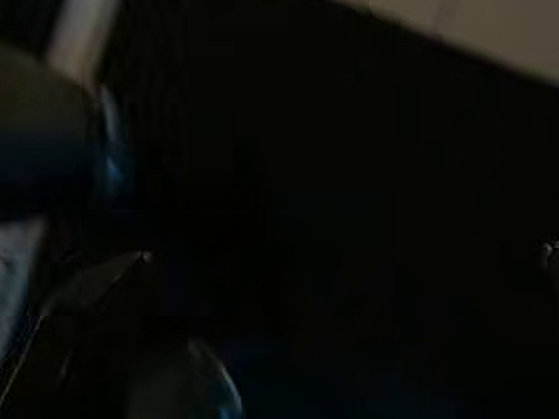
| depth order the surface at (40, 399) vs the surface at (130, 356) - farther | surface at (130, 356) |
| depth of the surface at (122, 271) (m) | 0.100 |
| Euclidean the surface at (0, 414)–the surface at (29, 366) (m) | 0.006 |
